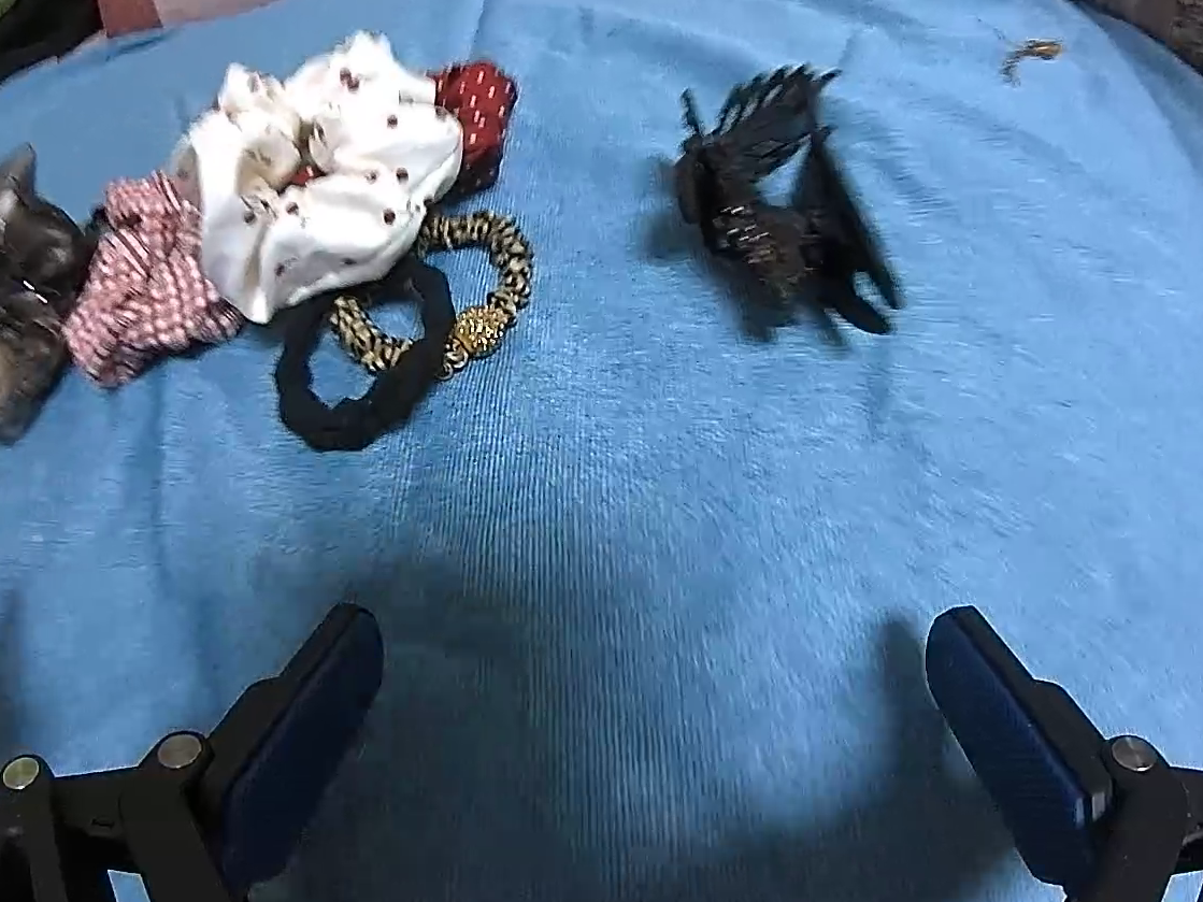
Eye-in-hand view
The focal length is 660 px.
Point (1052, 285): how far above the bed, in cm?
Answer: 0.0 cm.
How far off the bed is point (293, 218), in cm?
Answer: 3.8 cm.
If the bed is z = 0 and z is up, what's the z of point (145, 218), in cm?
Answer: 3.0 cm.
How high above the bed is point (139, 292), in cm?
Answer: 2.3 cm.
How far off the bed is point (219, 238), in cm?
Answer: 4.2 cm.
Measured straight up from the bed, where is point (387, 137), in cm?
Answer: 4.0 cm.
